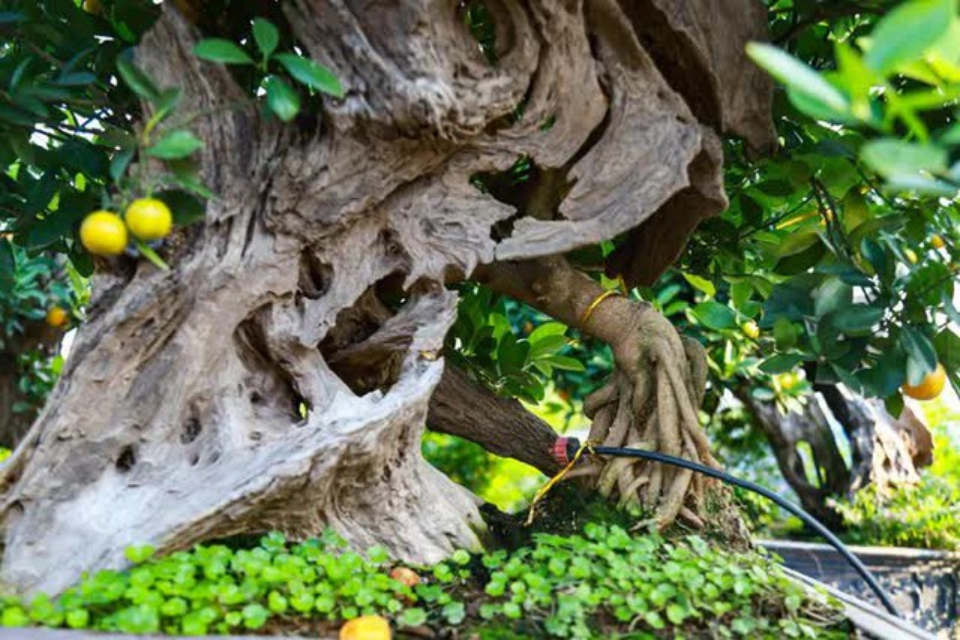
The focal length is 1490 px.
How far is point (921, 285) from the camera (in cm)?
114.4
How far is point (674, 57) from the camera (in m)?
1.224
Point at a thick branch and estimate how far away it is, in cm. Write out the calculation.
Location: (560, 294)
Edge pixels: (482, 267), (630, 317)
Apparent span = √((630 − 482)² + (317 − 267)²) = 156 px
Physical span ≈ 13.6 cm
Distance = focal length × physical span / apparent span = 1490 × 13.6 / 156 = 129.9 cm
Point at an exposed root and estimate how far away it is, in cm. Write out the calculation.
Location: (653, 420)
Edge pixels: (648, 308), (660, 526)
Apparent span = √((660 − 648)² + (526 − 308)²) = 218 px
Physical span ≈ 18.4 cm
Distance = focal length × physical span / apparent span = 1490 × 18.4 / 218 = 125.8 cm
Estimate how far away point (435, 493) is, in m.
1.185
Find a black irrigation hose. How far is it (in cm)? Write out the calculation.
Location: (765, 495)
Edge pixels: (570, 438), (903, 618)
Apparent span = √((903 − 570)² + (618 − 438)²) = 379 px
Physical span ≈ 29.3 cm
Distance = focal length × physical span / apparent span = 1490 × 29.3 / 379 = 115.2 cm
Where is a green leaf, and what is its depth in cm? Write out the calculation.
Location: (797, 75)
Edge pixels: (747, 44), (846, 108)
Apparent span = √((846 − 747)² + (108 − 44)²) = 118 px
Physical span ≈ 6.2 cm
Distance = focal length × physical span / apparent span = 1490 × 6.2 / 118 = 78.3 cm
